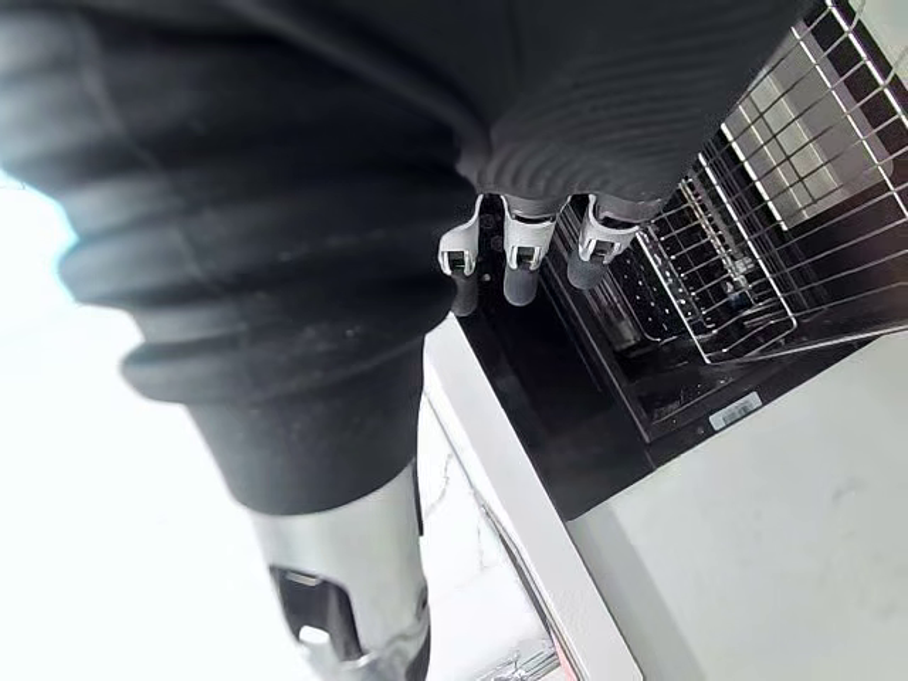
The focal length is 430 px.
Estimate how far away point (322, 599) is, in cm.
6.2
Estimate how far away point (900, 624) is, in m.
0.46
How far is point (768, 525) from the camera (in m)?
0.46
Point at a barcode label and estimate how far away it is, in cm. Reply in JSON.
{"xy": [748, 403], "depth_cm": 46.2}
